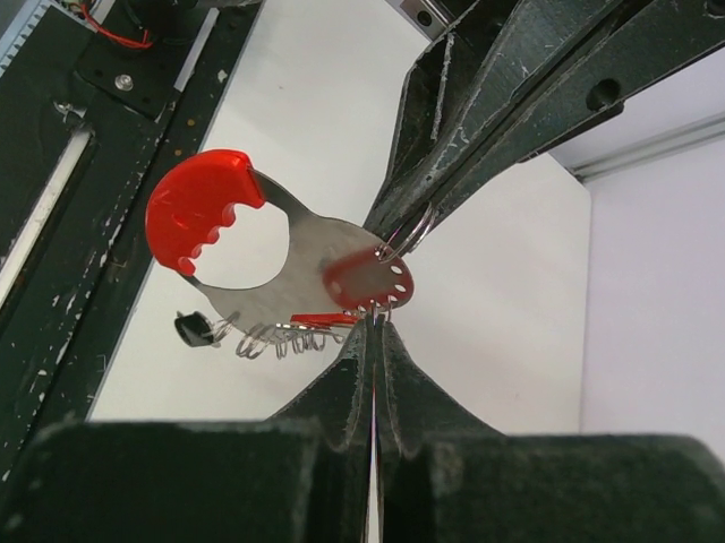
**Along the viewing direction, how far away is point 266,513?**
3.0 centimeters

**How far does point 43,128 sit from point 266,513?**
44.8 centimeters

**I need the actual distance from point 532,106 to point 356,197, not the on-screen one.**
44.8 centimeters

**How much distance lies between point 347,420 and point 531,43, point to point?**
11.0 centimeters

**Estimate the camera's range to point 43,128.**
38.6 centimeters

**Estimate the distance between the camera and point 532,106.**
13.5 centimeters

**How far into the scene is point 283,46, counting from the camera?**
55.1 centimeters

